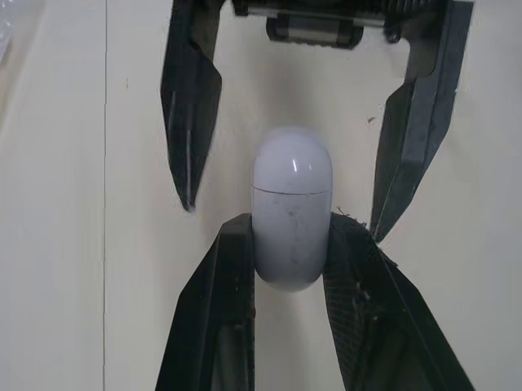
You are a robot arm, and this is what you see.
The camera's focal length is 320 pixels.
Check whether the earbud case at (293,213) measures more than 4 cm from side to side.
No

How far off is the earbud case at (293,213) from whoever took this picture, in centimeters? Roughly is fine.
8 cm

